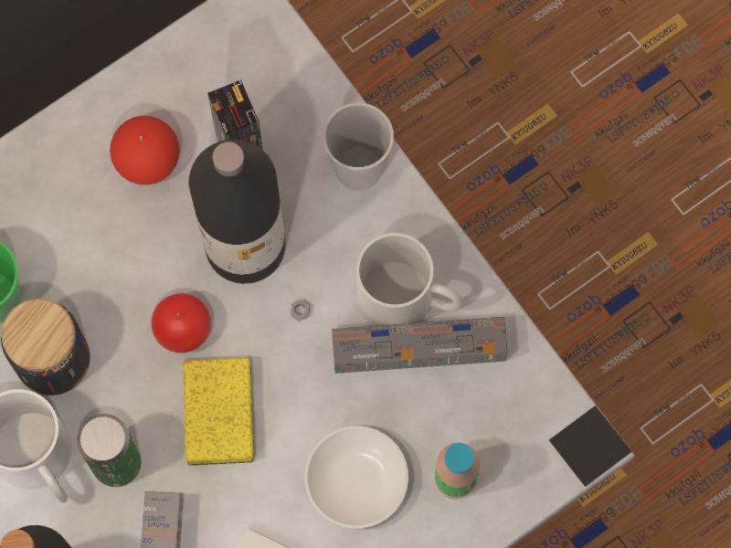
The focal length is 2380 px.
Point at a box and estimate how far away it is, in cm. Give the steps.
Location: (419, 344)
Edge pixels: (334, 351), (505, 338)
Span in pixels = sqrt((505 - 334)^2 + (351 - 338)^2) = 171 px
Actual span: about 18.2 cm
Distance from the camera = focal length * actual span / span in pixels = 2380 * 18.2 / 171 = 253.3 cm
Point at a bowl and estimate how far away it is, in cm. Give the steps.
Location: (356, 477)
Edge pixels: (337, 429), (375, 524)
Span in pixels = sqrt((375 - 337)^2 + (524 - 429)^2) = 102 px
Actual span: about 10.8 cm
Distance from the camera = focal length * actual span / span in pixels = 2380 * 10.8 / 102 = 252.0 cm
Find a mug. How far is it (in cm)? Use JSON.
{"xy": [32, 442], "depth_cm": 253.5}
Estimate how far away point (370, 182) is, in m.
2.581
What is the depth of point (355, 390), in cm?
255.2
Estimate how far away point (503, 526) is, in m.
2.513
